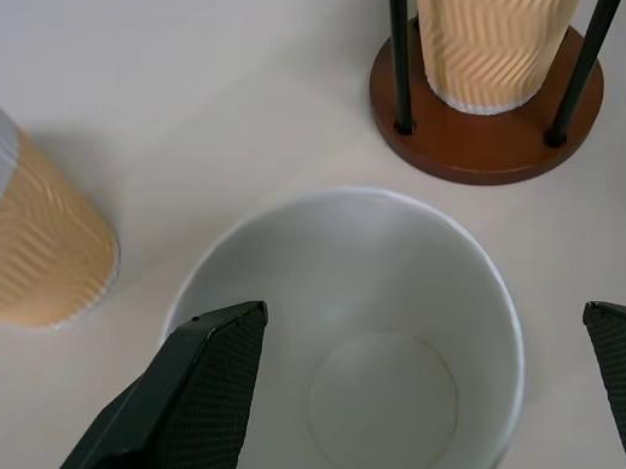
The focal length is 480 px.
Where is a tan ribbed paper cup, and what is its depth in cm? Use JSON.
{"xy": [490, 39], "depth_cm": 17.9}
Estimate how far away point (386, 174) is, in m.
0.222
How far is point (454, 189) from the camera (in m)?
0.216
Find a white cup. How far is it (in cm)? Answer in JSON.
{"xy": [388, 398], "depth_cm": 17.9}
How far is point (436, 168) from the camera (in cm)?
21.4
